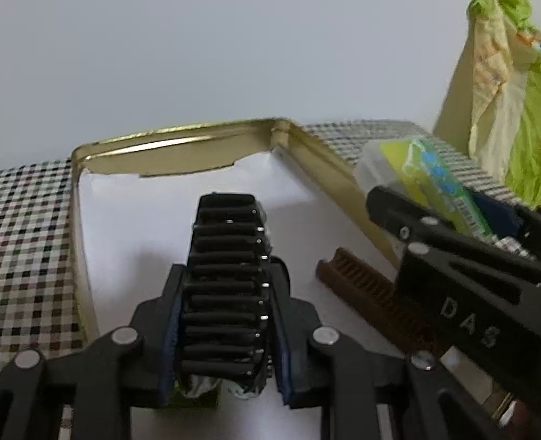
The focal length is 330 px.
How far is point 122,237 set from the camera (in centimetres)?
23.1

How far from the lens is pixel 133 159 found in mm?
277

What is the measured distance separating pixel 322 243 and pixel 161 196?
0.141 meters

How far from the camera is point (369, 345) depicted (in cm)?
18.4

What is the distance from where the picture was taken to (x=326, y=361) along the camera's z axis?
0.078 m

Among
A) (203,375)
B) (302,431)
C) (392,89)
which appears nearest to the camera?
(203,375)

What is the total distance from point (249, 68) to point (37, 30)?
24.4cm

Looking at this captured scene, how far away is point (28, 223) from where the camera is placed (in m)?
0.221

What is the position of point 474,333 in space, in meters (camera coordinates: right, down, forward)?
(0.062, 0.035, 0.080)

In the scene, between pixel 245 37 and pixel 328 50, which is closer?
pixel 245 37

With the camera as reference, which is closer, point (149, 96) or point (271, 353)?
point (271, 353)

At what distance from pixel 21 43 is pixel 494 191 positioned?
1.977ft

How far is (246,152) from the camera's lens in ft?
1.064

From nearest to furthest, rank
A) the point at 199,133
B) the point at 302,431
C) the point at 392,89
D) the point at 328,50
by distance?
the point at 302,431, the point at 199,133, the point at 328,50, the point at 392,89

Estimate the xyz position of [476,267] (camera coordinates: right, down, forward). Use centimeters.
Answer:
(6.7, 1.7, 8.9)

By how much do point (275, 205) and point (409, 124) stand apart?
0.383 meters

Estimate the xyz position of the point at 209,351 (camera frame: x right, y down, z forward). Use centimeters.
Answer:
(-1.7, 4.0, 9.2)

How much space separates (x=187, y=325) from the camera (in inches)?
3.77

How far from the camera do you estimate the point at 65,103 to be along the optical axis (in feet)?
0.926

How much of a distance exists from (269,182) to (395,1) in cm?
33.7

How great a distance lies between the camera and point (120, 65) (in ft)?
0.941

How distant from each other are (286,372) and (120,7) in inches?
13.12
